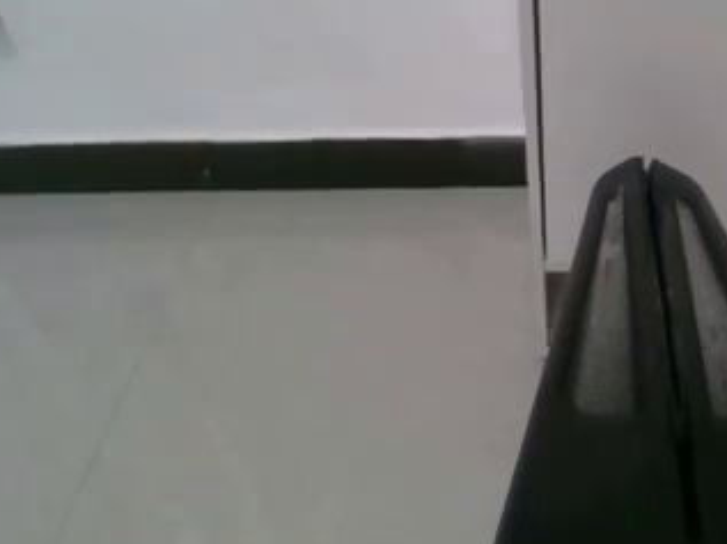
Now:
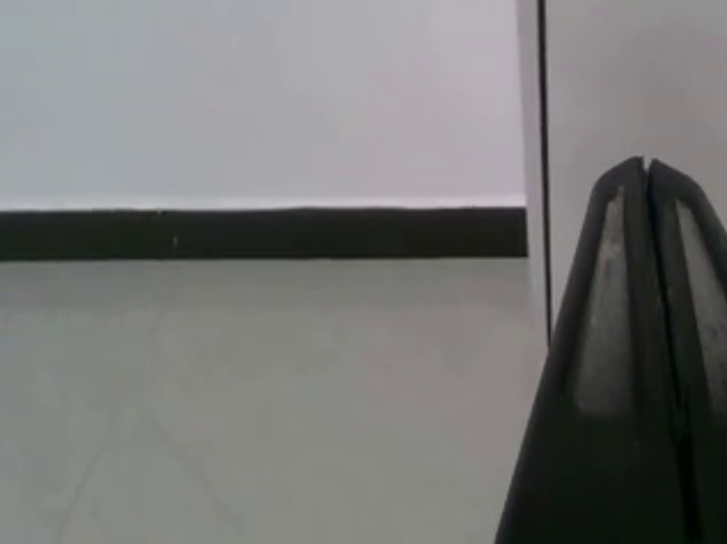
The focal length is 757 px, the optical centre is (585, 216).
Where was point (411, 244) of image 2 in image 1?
[419, 174]
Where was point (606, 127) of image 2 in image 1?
[587, 5]
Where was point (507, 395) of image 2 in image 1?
[508, 298]
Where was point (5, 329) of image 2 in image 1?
[56, 250]
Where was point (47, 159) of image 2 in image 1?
[94, 95]
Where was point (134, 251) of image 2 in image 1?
[168, 183]
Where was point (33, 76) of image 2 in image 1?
[86, 16]
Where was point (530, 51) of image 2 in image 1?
out of view
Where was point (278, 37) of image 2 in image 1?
out of view
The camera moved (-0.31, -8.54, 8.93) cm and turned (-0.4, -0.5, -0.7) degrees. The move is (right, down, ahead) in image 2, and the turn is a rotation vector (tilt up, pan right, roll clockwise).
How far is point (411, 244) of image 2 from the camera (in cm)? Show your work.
Same point in image 1: (419, 174)
Lens distortion: small
With the camera's turn undone = (419, 174) rotated by (0.4, 0.5, 0.7) degrees = (426, 167)
Shift in y = 167 - 244 = -77 px
Pixels from centre = 167 - 216 = -49 px
Depth = (focal length × move down - pixels from centre × move ahead) / shift = (757 × (-8.54) - (-49) × 8.93) / (-77) = (-6464.78 - (-437.57)) / (-77) = -6027.21 / (-77) = 78.3 cm
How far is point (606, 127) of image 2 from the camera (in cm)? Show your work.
Same point in image 1: (587, 5)
Lens distortion: small
With the camera's turn undone = (587, 5) rotated by (0.4, 0.5, 0.7) degrees = (596, -1)
Shift in y = -1 - 127 = -128 px
Pixels from centre = -1 - 216 = -217 px
Depth = (focal length × move down - pixels from centre × move ahead) / shift = (757 × (-8.54) - (-217) × 8.93) / (-128) = (-6464.78 - (-1937.81)) / (-128) = -4526.97 / (-128) = 35.4 cm
